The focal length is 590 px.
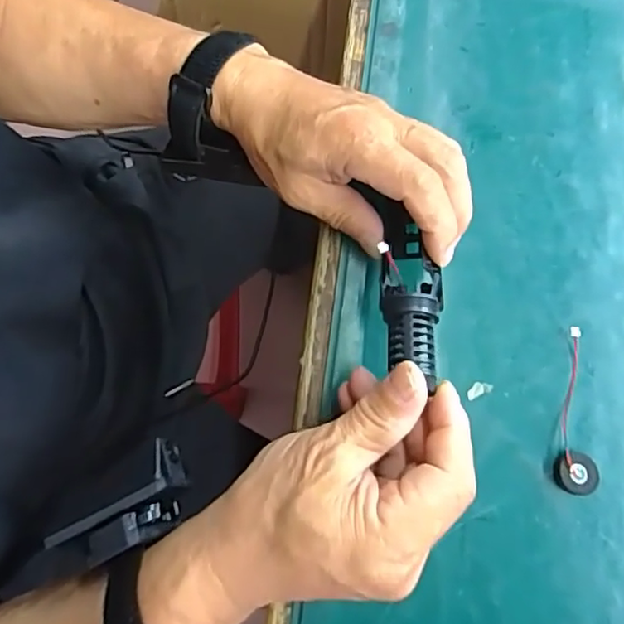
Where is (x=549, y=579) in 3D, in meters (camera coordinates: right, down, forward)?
(0.124, 0.134, 0.338)

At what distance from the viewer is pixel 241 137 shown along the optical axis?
317 mm

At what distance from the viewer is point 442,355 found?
346 mm

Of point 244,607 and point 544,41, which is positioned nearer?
point 244,607

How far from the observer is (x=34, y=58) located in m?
0.320

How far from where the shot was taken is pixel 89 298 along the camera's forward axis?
16.95 inches

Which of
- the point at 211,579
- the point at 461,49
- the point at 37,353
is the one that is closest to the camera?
the point at 211,579

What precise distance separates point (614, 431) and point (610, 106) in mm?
197

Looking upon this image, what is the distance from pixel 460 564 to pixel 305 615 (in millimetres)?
84

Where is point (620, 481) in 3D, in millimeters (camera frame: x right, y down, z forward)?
(167, 87, 342)

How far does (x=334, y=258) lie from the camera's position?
0.356 m

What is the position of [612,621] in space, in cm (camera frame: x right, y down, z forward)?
(15.4, 15.2, 33.6)

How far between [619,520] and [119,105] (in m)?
0.363

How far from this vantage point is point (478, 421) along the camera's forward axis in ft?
1.132

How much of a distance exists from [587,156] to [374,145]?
160 mm

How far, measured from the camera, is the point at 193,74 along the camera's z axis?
0.307 metres

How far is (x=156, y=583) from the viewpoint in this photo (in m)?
0.284

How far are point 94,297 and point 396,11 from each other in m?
0.293

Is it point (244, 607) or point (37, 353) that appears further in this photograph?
point (37, 353)

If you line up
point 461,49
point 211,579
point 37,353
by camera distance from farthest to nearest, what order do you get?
point 461,49 > point 37,353 > point 211,579

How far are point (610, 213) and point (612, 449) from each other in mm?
135

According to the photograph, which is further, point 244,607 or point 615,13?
point 615,13

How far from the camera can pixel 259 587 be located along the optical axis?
0.282m
